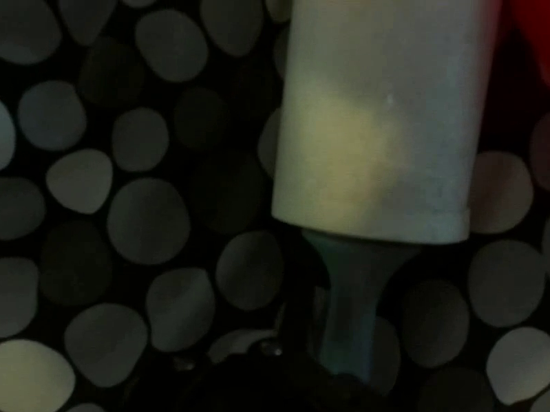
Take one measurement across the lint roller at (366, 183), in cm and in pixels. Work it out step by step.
Real size ≈ 5.7 cm
Opposite edges: (275, 173), (468, 195)
Size in the image = √((468 - 275)² + (195 - 173)²) = 194 px
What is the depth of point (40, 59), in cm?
15.6
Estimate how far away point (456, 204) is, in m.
0.143
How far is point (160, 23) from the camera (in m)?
0.160
